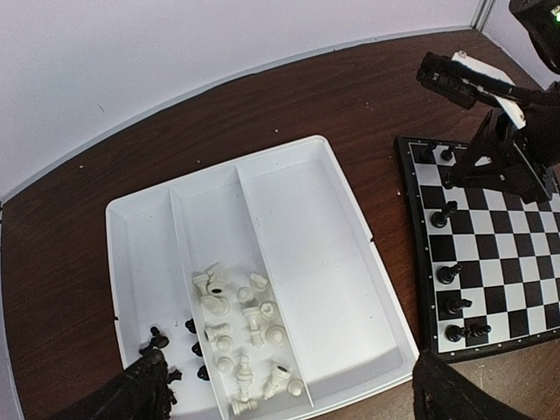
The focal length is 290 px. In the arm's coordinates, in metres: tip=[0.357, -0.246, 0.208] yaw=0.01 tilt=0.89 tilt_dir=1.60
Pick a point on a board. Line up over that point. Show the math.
Board: at (502, 240)
Going straight down, the gripper lands at: (296, 361)
Gap right in the picture ~ 0.252 m
Gap up in the picture ~ 0.114 m
Picture right, in the arm's axes = (cos(yaw), sin(yaw)) = (cos(0.01), sin(0.01)) = (1.000, 0.010)
Picture up, in the arm's axes = (-sin(yaw), cos(yaw)) = (-0.010, 1.000)
Move = gap right * picture right + gap up * picture up = 0.252 * (1.000, 0.010) + 0.114 * (-0.010, 1.000) = (0.251, 0.117) m
Target = tip + move = (0.357, -0.246) + (0.251, 0.117) = (0.608, -0.129) m
Length of the move = sqrt(0.251**2 + 0.117**2) = 0.277 m
Lined up already (within 0.02 m)? 0.277 >= 0.02, so no
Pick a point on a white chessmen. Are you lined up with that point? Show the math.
White chessmen: at (281, 374)
Going straight down, the gripper lands at: (296, 361)
Gap right in the picture ~ -0.014 m
Gap up in the picture ~ -0.012 m
Picture right, in the arm's axes = (cos(yaw), sin(yaw)) = (cos(0.01), sin(0.01)) = (1.000, 0.010)
Picture up, in the arm's axes = (-sin(yaw), cos(yaw)) = (-0.010, 1.000)
Move = gap right * picture right + gap up * picture up = -0.014 * (1.000, 0.010) + (-0.012) * (-0.010, 1.000) = (-0.014, -0.012) m
Target = tip + move = (0.357, -0.246) + (-0.014, -0.012) = (0.343, -0.258) m
Length of the move = sqrt((-0.014)**2 + (-0.012)**2) = 0.018 m
Lined up (within 0.02 m)? 0.018 < 0.02, so yes
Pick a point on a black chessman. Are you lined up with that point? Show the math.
Black chessman: at (440, 218)
Going straight down, the gripper lands at: (296, 361)
Gap right in the picture ~ 0.162 m
Gap up in the picture ~ 0.141 m
Picture right, in the arm's axes = (cos(yaw), sin(yaw)) = (cos(0.01), sin(0.01)) = (1.000, 0.010)
Picture up, in the arm's axes = (-sin(yaw), cos(yaw)) = (-0.010, 1.000)
Move = gap right * picture right + gap up * picture up = 0.162 * (1.000, 0.010) + 0.141 * (-0.010, 1.000) = (0.161, 0.143) m
Target = tip + move = (0.357, -0.246) + (0.161, 0.143) = (0.518, -0.103) m
Length of the move = sqrt(0.161**2 + 0.143**2) = 0.215 m
Lined up (within 0.02 m)? 0.215 >= 0.02, so no
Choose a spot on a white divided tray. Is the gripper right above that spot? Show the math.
White divided tray: at (275, 213)
Going straight down, the gripper lands at: (296, 361)
Gap right in the picture ~ -0.023 m
Gap up in the picture ~ 0.158 m
Picture right, in the arm's axes = (cos(yaw), sin(yaw)) = (cos(0.01), sin(0.01)) = (1.000, 0.010)
Picture up, in the arm's axes = (-sin(yaw), cos(yaw)) = (-0.010, 1.000)
Move = gap right * picture right + gap up * picture up = -0.023 * (1.000, 0.010) + 0.158 * (-0.010, 1.000) = (-0.025, 0.158) m
Target = tip + move = (0.357, -0.246) + (-0.025, 0.158) = (0.332, -0.088) m
Length of the move = sqrt((-0.025)**2 + 0.158**2) = 0.160 m
Lined up (within 0.02 m)? 0.160 >= 0.02, so no
